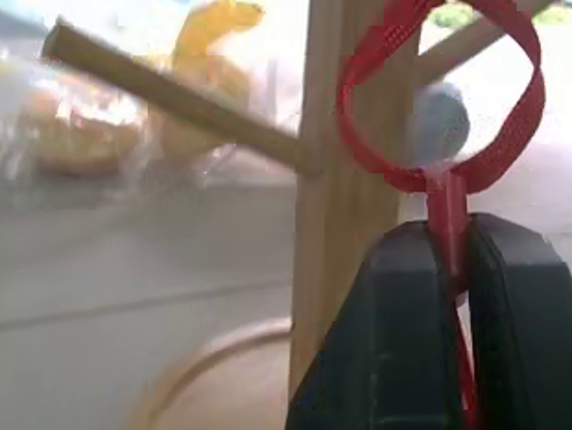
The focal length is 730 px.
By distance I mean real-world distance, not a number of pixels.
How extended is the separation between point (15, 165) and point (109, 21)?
14.5cm

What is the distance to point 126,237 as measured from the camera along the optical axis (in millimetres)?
376

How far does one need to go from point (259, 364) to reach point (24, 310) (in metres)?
0.109

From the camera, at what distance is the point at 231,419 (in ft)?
0.794

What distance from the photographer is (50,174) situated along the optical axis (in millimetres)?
407

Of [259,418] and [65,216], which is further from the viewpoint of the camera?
[65,216]

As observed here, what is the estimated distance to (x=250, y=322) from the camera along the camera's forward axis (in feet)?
1.024

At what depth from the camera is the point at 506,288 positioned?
0.073m

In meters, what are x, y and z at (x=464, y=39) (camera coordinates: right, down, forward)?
(0.043, -0.042, 0.171)

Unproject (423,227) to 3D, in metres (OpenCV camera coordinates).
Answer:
(0.018, 0.002, 0.096)

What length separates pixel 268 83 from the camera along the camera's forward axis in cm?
40.0

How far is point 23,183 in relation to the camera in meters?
0.412

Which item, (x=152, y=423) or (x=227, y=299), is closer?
(x=152, y=423)

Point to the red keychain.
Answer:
(438, 78)

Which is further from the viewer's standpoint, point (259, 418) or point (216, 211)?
point (216, 211)

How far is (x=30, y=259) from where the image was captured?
35.4 centimetres

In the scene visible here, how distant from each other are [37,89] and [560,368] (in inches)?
16.41

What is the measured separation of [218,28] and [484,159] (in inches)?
13.13
